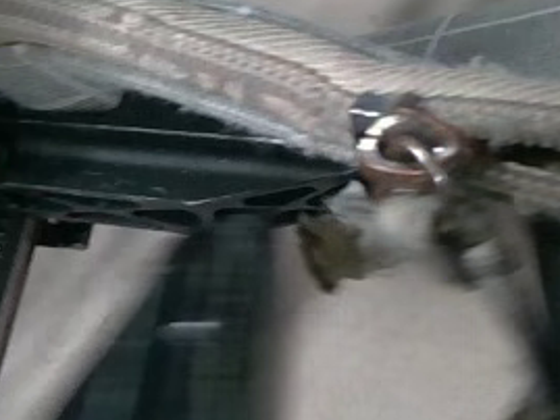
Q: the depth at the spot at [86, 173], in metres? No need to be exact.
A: 0.11
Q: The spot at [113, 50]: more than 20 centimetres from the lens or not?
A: no
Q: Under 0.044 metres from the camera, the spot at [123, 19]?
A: no
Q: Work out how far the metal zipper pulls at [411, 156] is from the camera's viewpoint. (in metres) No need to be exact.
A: 0.08
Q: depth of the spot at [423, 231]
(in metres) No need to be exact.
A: 0.08
